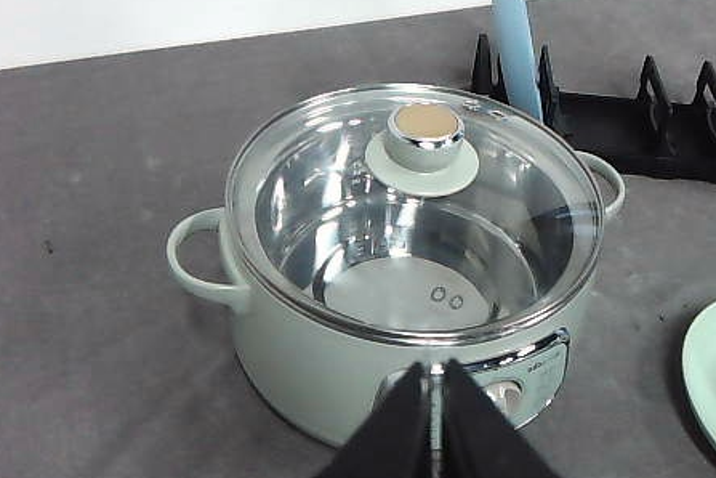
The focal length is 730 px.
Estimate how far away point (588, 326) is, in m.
0.59
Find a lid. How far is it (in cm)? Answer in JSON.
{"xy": [422, 167], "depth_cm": 42.9}
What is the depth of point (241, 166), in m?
0.47
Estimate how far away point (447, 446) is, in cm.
10.4
